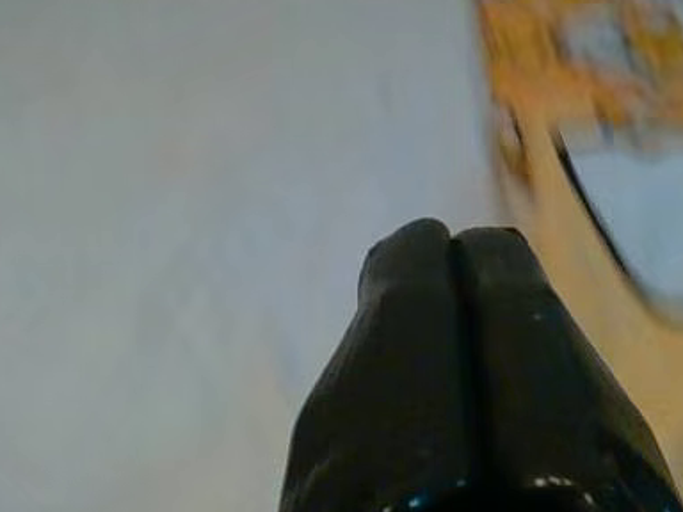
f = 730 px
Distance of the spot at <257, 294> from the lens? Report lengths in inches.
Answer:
about 13.7in
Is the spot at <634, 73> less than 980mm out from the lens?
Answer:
yep
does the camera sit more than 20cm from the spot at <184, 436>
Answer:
yep
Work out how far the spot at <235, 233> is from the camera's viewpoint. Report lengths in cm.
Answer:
about 39.3cm
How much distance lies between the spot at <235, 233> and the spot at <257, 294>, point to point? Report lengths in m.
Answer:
about 0.057m
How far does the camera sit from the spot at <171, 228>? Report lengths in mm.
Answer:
about 399mm
